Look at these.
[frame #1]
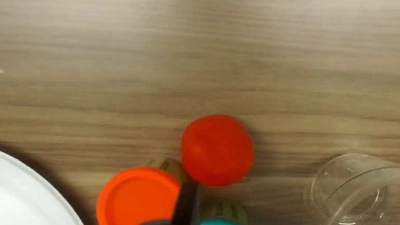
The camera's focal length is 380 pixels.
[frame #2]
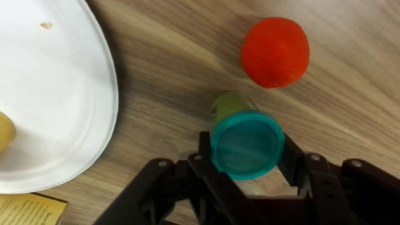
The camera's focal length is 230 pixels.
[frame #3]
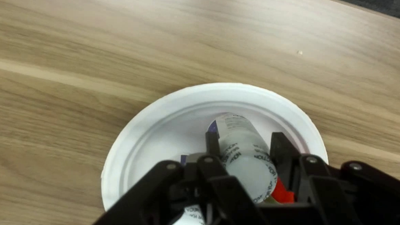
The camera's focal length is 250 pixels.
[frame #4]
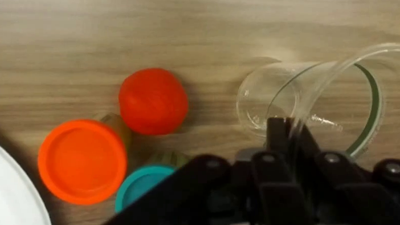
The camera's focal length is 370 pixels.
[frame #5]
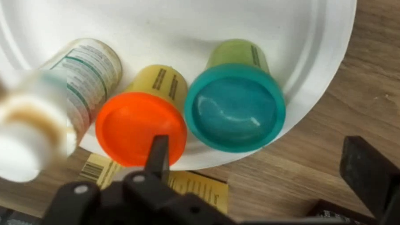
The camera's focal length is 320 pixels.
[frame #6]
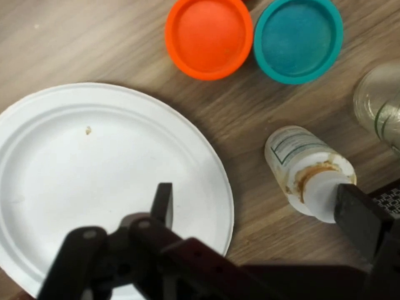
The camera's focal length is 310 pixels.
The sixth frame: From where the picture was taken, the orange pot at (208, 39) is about 179 mm away.
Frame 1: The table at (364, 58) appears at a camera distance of 241 mm.
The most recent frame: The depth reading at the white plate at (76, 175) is 262 mm.
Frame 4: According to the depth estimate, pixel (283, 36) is 260 mm from the camera.
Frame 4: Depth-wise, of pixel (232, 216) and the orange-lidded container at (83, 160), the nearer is pixel (232, 216).
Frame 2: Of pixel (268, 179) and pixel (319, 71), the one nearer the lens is pixel (319, 71).
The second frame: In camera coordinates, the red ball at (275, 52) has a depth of 128 mm.
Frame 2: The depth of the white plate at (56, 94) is 180 mm.
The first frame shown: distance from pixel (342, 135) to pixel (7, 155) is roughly 218 mm
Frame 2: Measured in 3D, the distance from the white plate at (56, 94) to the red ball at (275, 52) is 164 mm.
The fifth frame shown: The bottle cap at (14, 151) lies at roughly 131 mm from the camera.
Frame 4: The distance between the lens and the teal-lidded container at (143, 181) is 232 mm.
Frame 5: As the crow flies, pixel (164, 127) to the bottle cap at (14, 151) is 70 mm.
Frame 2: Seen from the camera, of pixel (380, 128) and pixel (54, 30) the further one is pixel (380, 128).
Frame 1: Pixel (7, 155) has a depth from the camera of 254 mm.
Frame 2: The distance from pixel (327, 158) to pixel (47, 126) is 257 mm.
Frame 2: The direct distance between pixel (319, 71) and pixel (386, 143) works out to 111 mm.
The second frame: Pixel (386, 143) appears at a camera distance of 219 mm.
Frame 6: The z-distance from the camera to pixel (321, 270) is 94 mm.
